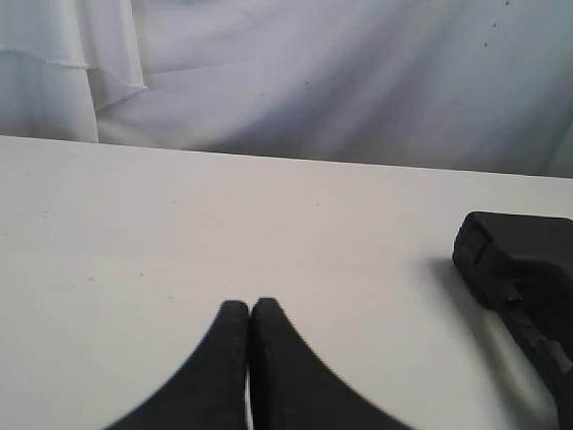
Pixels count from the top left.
jaw tip to the case at column 520, row 269 distance:
366mm.
